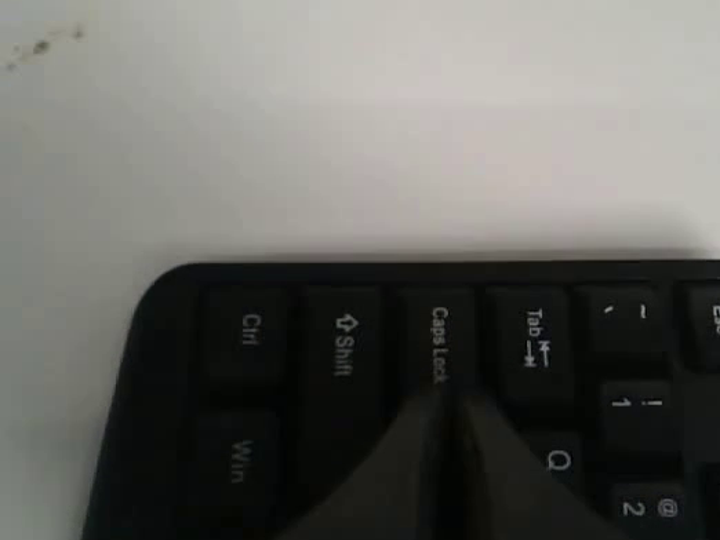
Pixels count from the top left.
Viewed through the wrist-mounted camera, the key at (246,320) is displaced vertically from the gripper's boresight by 0.7 inches up.
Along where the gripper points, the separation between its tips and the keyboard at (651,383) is 0.7 inches.
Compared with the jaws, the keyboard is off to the right.
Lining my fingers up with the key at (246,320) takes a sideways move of 1.6 inches left.
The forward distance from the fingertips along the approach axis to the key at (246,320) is 0.9 inches.
